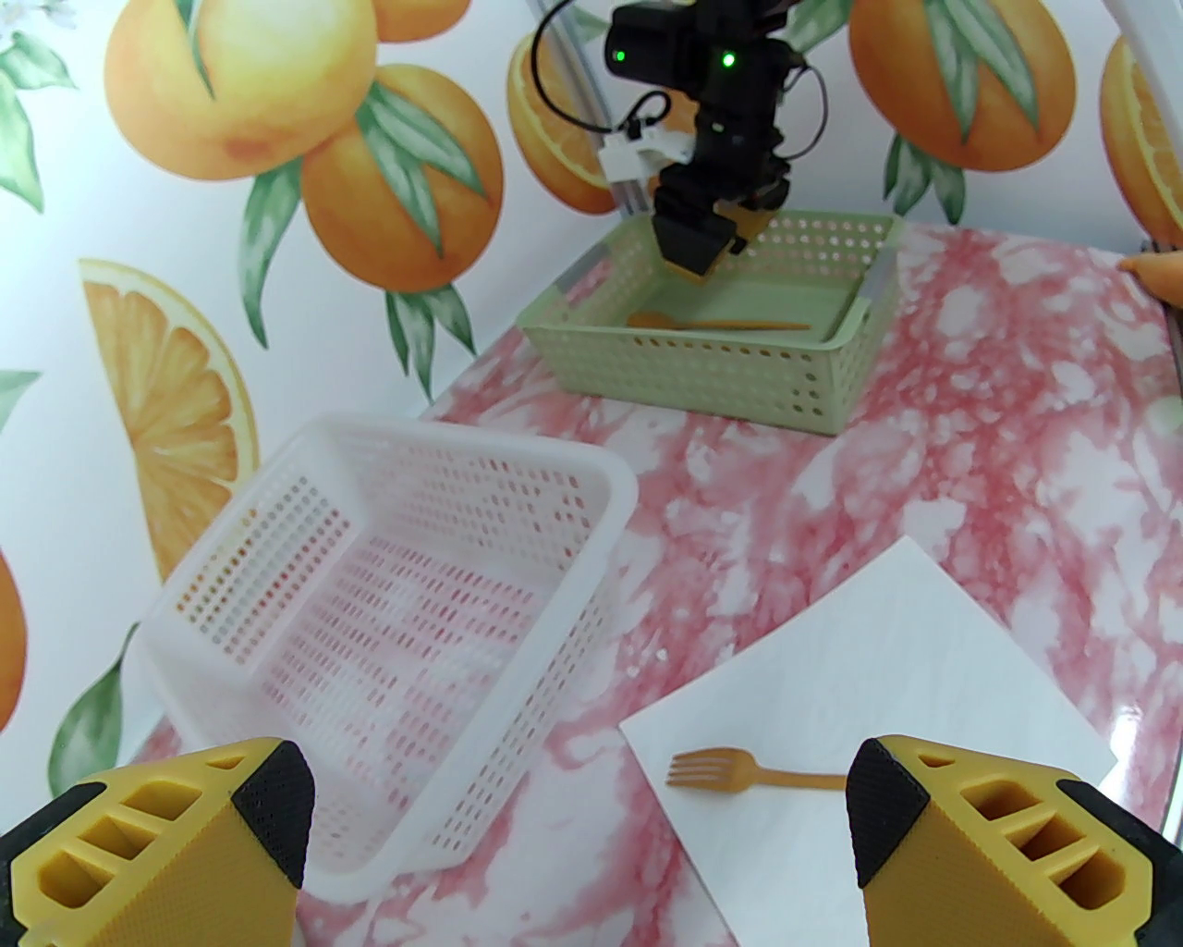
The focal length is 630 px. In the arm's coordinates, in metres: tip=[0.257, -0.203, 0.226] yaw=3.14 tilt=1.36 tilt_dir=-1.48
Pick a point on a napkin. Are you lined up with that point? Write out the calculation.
Napkin: at (897, 652)
Going straight down, the gripper lands at: (741, 909)
Gap right in the image ≈ 0.106 m
Gap up in the image ≈ 0.113 m
Image right, in the arm's axes = (cos(yaw), sin(yaw)) = (cos(3.14), sin(3.14)) = (-1.000, 0.002)
Image up, in the arm's axes = (-sin(yaw), cos(yaw)) = (-0.002, -1.000)
Move = gap right × image right + gap up × image up = 0.106 × (-1.000, 0.002) + 0.113 × (-0.002, -1.000) = (-0.106, -0.113) m
New position = tip + move = (0.257, -0.203) + (-0.106, -0.113) = (0.151, -0.316) m
Distance to move = √((-0.106)² + (-0.113)²) = 0.155 m
Lined up (within 0.02 m)? 0.155 ≥ 0.02, so no
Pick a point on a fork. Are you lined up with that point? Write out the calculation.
Fork: at (725, 768)
Going straight down, the gripper lands at: (741, 909)
Gap right in the image ≈ 0.004 m
Gap up in the image ≈ 0.072 m
Image right, in the arm's axes = (cos(yaw), sin(yaw)) = (cos(3.14), sin(3.14)) = (-1.000, 0.002)
Image up, in the arm's axes = (-sin(yaw), cos(yaw)) = (-0.002, -1.000)
Move = gap right × image right + gap up × image up = 0.004 × (-1.000, 0.002) + 0.072 × (-0.002, -1.000) = (-0.004, -0.072) m
New position = tip + move = (0.257, -0.203) + (-0.004, -0.072) = (0.253, -0.275) m
Distance to move = √((-0.004)² + (-0.072)²) = 0.072 m
Lined up (within 0.02 m)? 0.072 ≥ 0.02, so no
